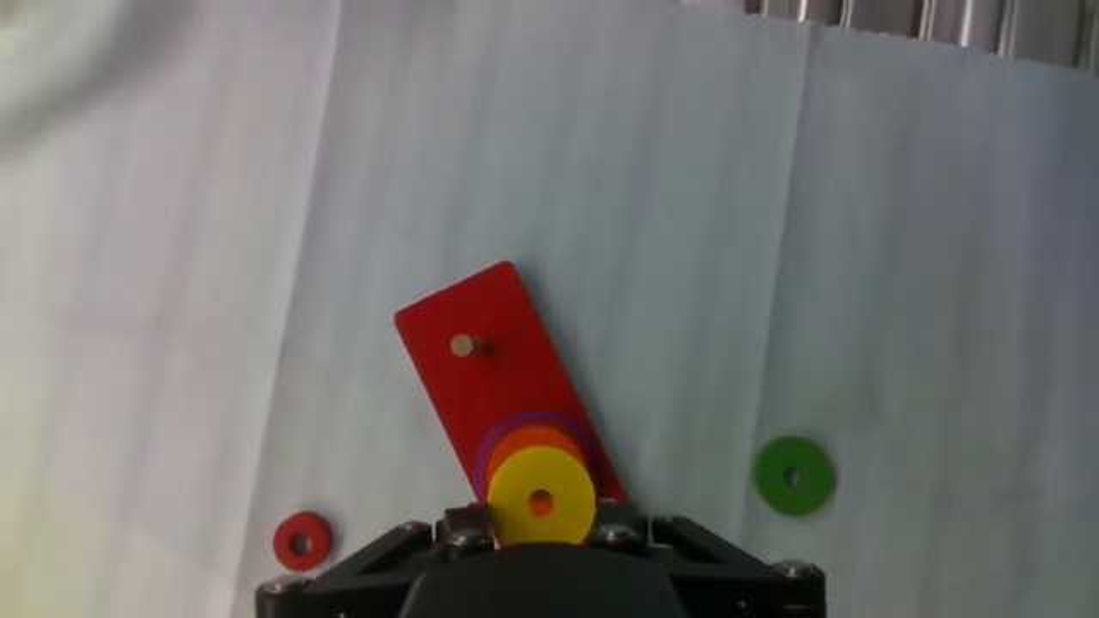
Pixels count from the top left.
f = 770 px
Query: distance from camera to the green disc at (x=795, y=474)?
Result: 0.349 m
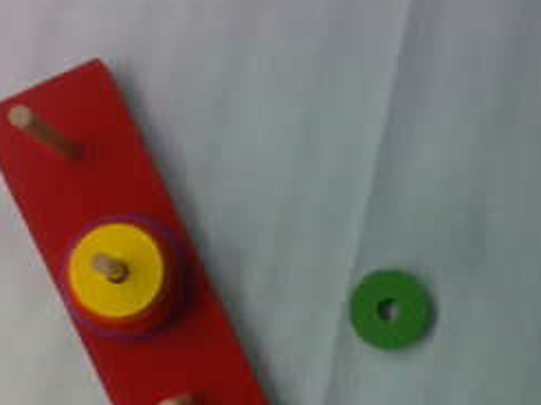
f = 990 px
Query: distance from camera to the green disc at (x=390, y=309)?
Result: 0.423 m
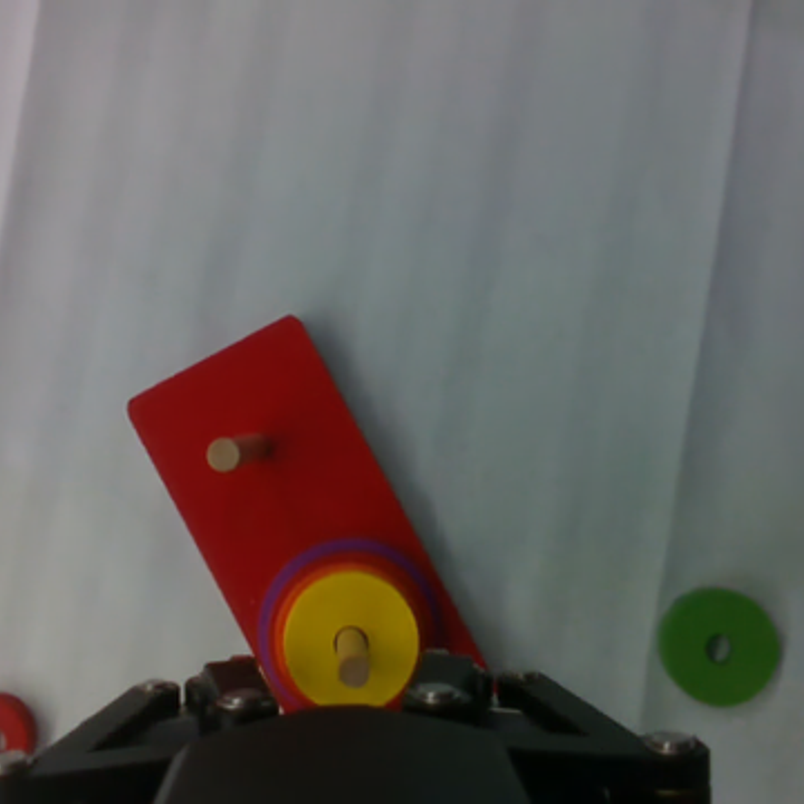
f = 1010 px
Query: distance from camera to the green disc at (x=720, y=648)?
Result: 0.304 m
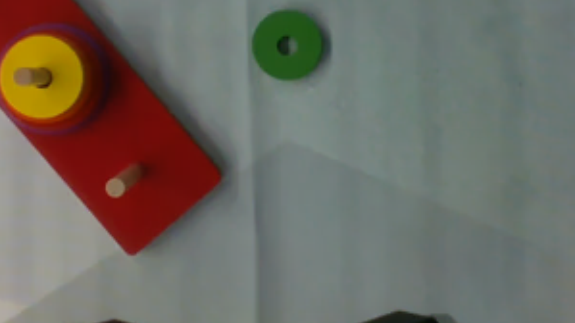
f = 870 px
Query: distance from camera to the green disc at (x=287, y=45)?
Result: 0.420 m
